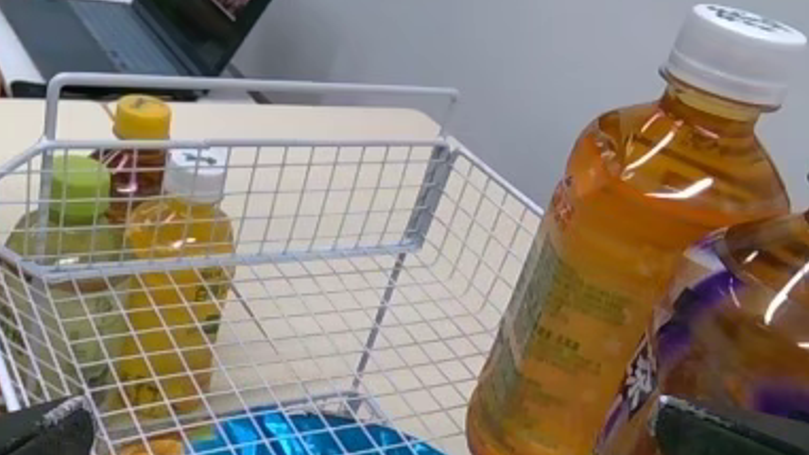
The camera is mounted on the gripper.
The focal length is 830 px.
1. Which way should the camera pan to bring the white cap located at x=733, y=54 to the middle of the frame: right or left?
Right
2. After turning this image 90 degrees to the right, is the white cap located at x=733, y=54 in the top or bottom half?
Bottom
